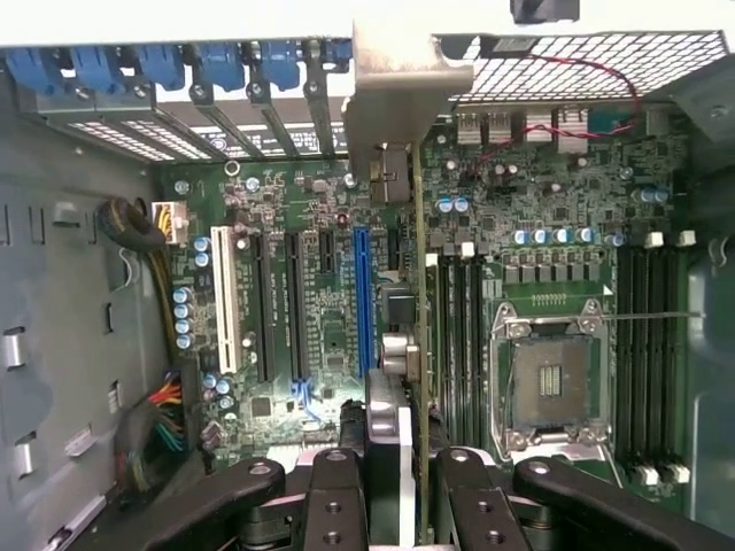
Tell me the distance between the surface at column 137, row 233 and the surface at column 257, row 487. Tell me briefly.
=> 16.1 cm or so.
Camera-to-surface at column 137, row 233 range? Tell me briefly.
=> I'd estimate 21.2 cm.
Which is closer to the camera if you compare the surface at column 339, row 189 and the blue clips at column 173, row 62? Use a full sentence.
=> It looks like the blue clips at column 173, row 62 is nearer.
Is the surface at column 224, row 479 at a shallower depth than the surface at column 340, row 72?
=> yes
Which object lies further away from the lens, the surface at column 679, row 216 or the surface at column 257, row 487? Tell me briefly.
=> Probably the surface at column 679, row 216.
Let me know the depth of the surface at column 198, row 202. Use a full sentence.
=> The camera is 26.8 cm from the surface at column 198, row 202.
What's the distance between the blue clips at column 173, row 62 and the surface at column 679, row 216? Tell me briefly.
=> Roughly 29.2 cm in a straight line.
